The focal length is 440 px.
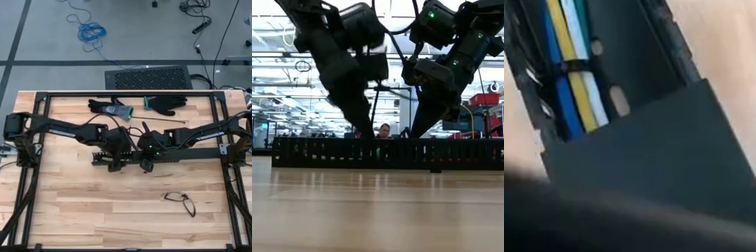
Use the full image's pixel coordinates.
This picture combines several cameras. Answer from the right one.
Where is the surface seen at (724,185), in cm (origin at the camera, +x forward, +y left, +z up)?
(11.0, -2.4, -1.5)

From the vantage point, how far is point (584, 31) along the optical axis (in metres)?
0.127

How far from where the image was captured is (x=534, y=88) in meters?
0.121

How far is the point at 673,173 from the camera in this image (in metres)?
0.112

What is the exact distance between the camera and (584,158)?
114 millimetres

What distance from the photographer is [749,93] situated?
14.9 centimetres

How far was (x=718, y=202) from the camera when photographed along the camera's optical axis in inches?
4.28

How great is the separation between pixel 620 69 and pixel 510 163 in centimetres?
6.0

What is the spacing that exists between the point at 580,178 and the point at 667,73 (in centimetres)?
3.7

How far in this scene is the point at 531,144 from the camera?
0.157 metres

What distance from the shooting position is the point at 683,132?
11.3 cm

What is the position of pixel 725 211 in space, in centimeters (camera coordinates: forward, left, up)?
(10.8, -2.4, -2.1)
